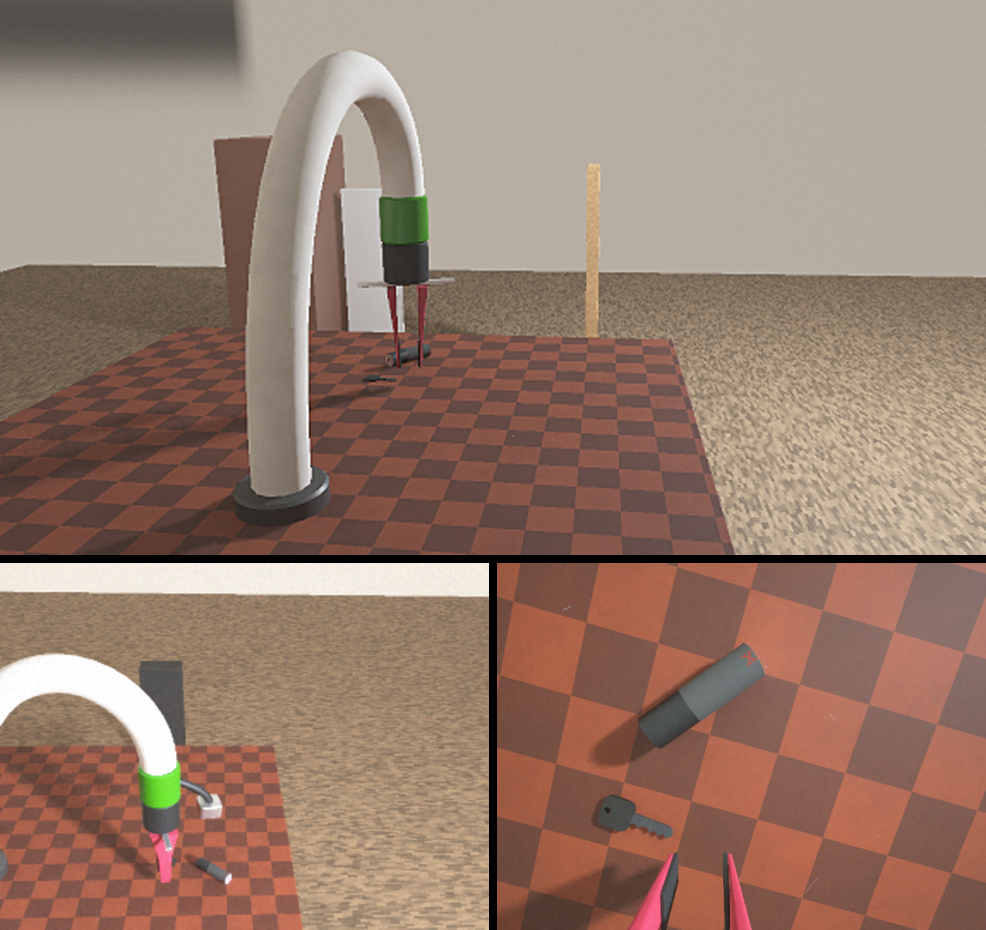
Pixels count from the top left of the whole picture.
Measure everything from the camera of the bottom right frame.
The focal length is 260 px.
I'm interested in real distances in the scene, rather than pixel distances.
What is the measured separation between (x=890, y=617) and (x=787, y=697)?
72mm

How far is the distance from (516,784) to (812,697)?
0.187 m

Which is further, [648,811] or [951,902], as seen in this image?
[951,902]

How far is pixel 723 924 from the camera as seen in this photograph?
168 mm

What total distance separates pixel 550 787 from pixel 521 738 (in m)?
0.034

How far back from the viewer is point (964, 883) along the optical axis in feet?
0.585

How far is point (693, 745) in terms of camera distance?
0.153m

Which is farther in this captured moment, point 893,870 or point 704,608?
point 893,870

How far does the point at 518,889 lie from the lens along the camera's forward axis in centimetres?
15.4

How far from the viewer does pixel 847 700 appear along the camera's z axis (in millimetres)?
158

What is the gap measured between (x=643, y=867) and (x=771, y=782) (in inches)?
3.85

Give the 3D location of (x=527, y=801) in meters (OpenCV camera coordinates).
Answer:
(-0.133, 0.034, 0.148)

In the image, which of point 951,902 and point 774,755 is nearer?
point 774,755

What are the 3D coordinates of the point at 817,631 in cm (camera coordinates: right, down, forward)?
(4.3, -6.6, 15.2)

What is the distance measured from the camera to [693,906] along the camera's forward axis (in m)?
0.165

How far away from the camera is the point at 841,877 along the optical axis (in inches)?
6.73

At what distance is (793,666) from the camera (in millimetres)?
153

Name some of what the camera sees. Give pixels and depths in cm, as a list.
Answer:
- battery (701, 696): 13.0 cm
- key (629, 816): 15.2 cm
